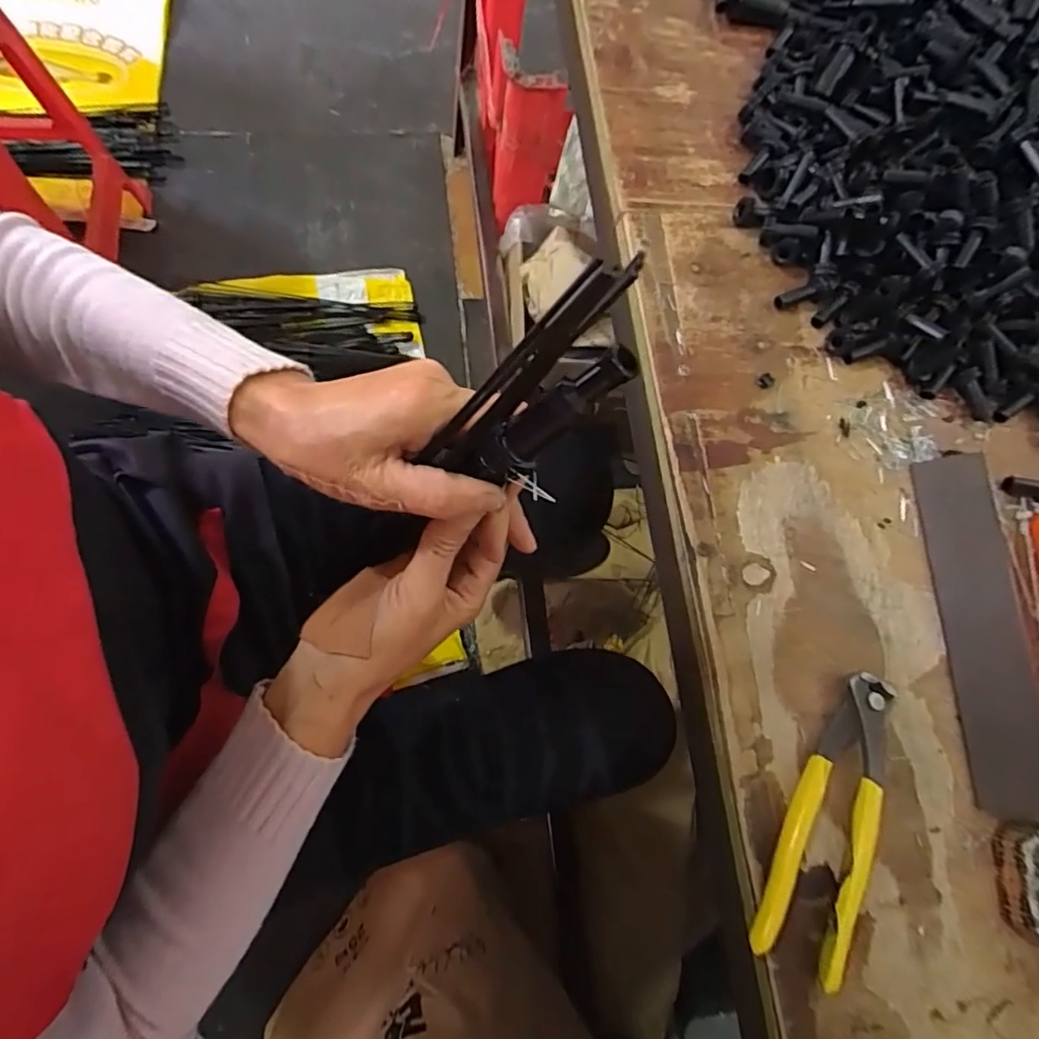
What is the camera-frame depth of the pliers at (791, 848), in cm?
32.6
